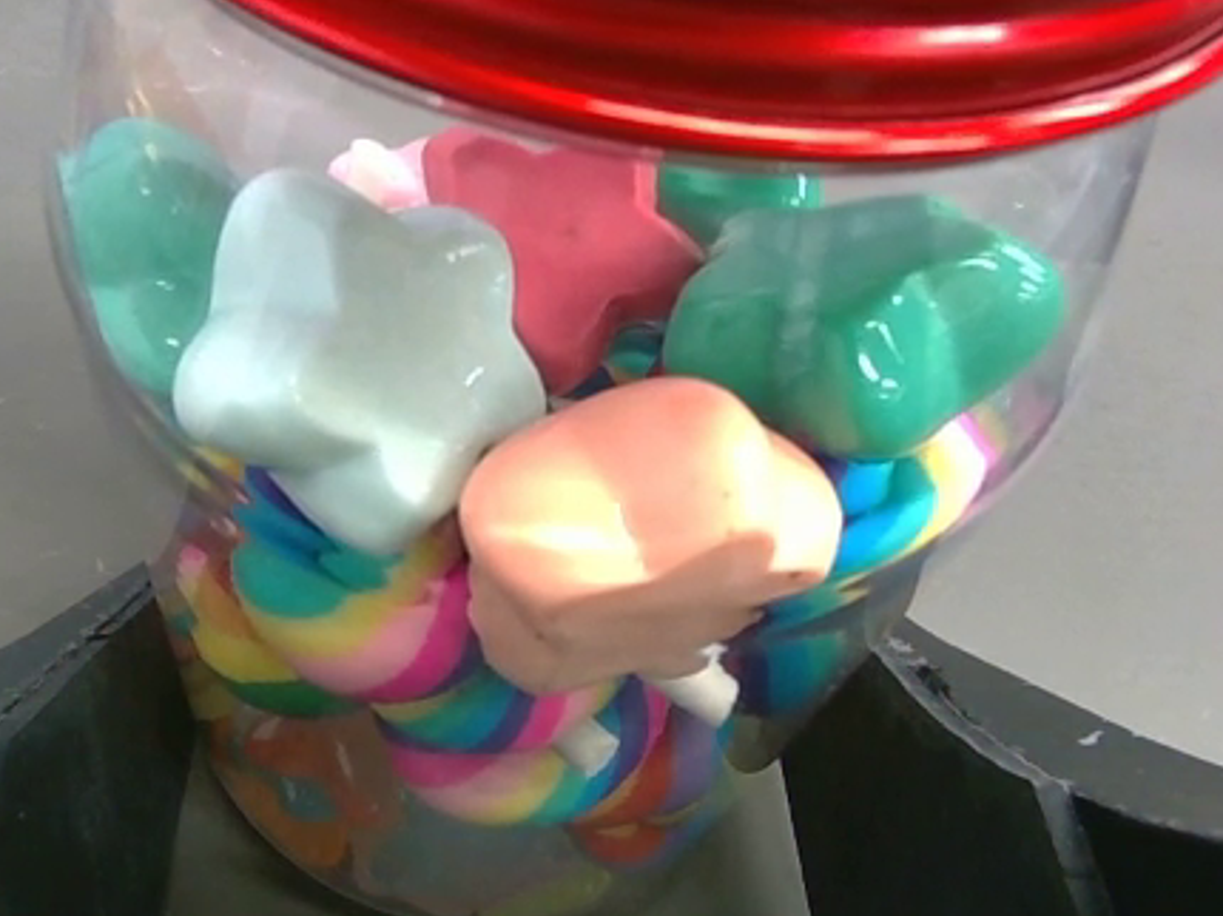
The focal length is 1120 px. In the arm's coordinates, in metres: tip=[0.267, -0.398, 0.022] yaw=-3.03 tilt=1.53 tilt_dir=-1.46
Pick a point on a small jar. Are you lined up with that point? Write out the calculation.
Small jar: at (590, 194)
Going straight down, the gripper lands at: (478, 614)
Offset right in the image ~ 0.001 m
Offset up in the image ~ -0.026 m (measured in the arm's xy plane; from this camera angle, the point appears above the landing spot)
Image right, in the arm's axes = (cos(yaw), sin(yaw)) = (cos(-3.03), sin(-3.03)) = (-0.994, -0.111)
Image up, in the arm's axes = (-sin(yaw), cos(yaw)) = (0.111, -0.994)
Move = offset right * image right + offset up * image up = 0.001 * (-0.994, -0.111) + (-0.026) * (0.111, -0.994) = (-0.004, 0.026) m
Goal = tip + move = (0.267, -0.398) + (-0.004, 0.026) = (0.263, -0.372) m
Distance to move = sqrt((-0.004)**2 + 0.026**2) = 0.026 m
Lined up (within 0.02 m)? 0.026 >= 0.02, so no
